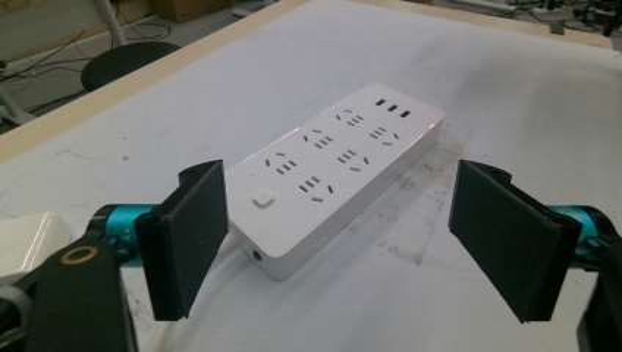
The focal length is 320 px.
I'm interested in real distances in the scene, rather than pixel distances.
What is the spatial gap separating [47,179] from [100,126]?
0.080m

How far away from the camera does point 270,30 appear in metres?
0.542

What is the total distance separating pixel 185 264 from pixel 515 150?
32.6cm

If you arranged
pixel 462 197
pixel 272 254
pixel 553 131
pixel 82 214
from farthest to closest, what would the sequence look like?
pixel 553 131, pixel 82 214, pixel 272 254, pixel 462 197

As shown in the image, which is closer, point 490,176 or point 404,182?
point 490,176

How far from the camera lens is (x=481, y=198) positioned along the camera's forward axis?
92mm

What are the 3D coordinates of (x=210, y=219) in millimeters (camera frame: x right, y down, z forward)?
(-29, 13, 93)

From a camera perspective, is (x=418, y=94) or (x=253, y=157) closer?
(x=253, y=157)

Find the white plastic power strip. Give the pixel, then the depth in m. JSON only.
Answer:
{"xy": [338, 170], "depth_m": 0.241}

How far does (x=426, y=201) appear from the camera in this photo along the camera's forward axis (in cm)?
25.7

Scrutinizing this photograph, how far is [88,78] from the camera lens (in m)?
0.934

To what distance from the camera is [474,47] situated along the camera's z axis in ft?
1.599

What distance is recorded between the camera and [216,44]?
19.37 inches

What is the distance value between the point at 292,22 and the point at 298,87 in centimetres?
23.7

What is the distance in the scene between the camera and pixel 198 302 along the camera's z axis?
197mm

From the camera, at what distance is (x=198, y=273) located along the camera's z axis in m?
0.083

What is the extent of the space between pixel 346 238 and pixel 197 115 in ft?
0.729

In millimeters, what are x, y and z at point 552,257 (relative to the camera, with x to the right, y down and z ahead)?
(52, 18, 68)
